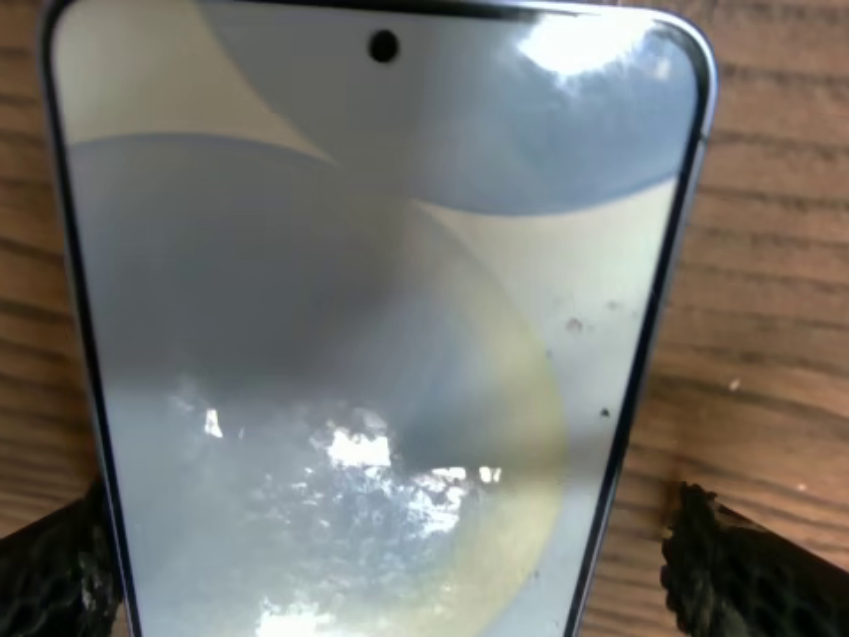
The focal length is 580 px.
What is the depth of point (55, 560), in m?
0.08
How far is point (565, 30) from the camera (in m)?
0.07
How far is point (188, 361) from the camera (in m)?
0.08
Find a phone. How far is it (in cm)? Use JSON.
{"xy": [377, 177], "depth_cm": 7.1}
